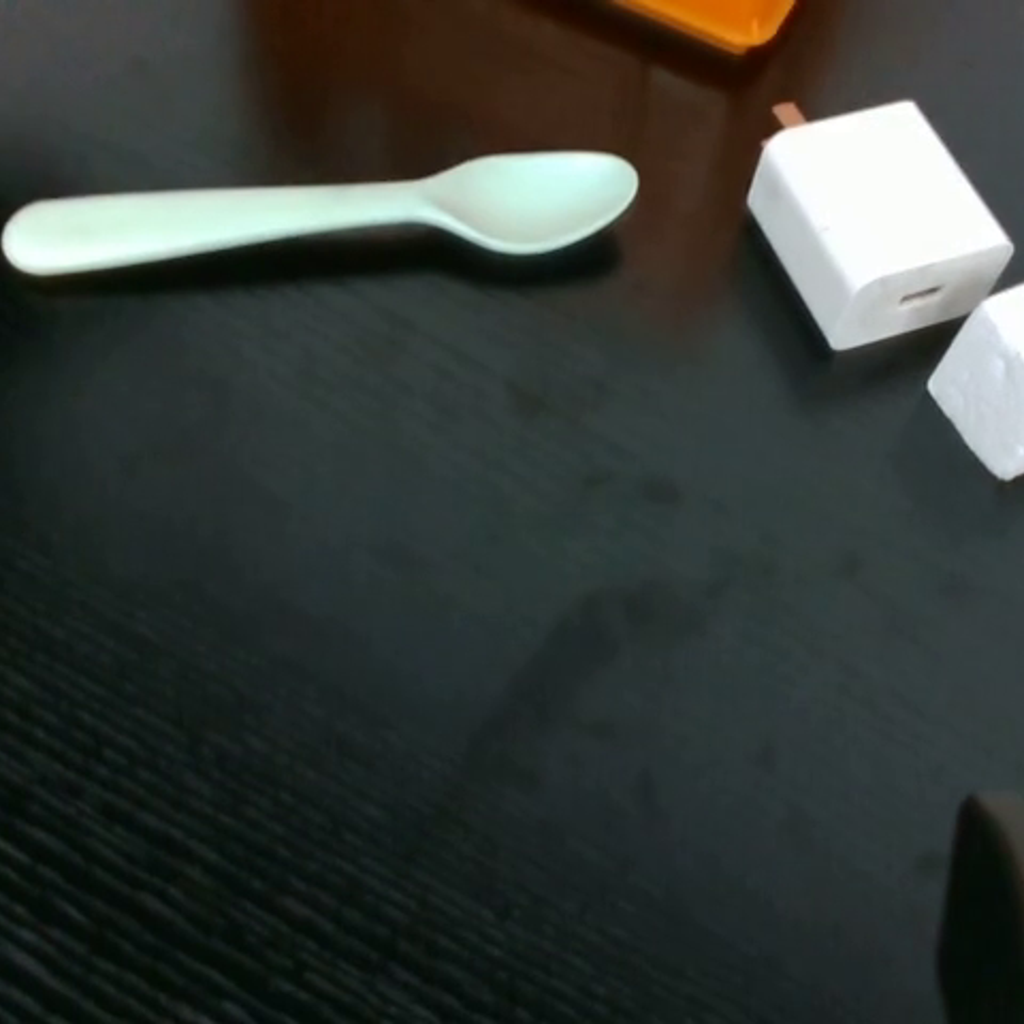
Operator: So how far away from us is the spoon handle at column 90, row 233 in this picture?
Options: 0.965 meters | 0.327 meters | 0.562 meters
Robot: 0.327 meters
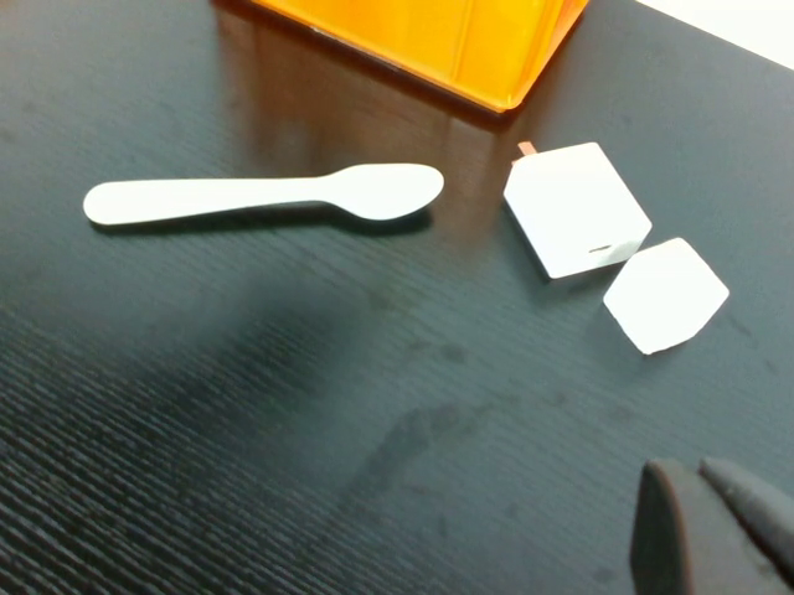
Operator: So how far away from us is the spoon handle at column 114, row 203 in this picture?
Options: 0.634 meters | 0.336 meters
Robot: 0.336 meters
